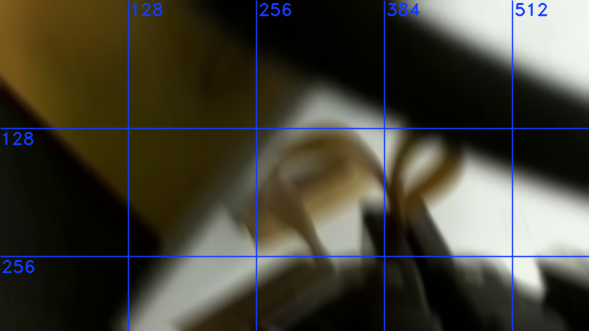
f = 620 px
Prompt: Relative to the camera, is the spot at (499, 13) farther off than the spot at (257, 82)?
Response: No

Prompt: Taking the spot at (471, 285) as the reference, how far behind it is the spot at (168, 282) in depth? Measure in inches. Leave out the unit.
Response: 6.3

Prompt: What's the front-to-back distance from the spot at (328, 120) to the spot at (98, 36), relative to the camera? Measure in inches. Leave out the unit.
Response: 6.7

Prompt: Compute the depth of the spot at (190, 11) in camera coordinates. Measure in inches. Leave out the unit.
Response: 16.3

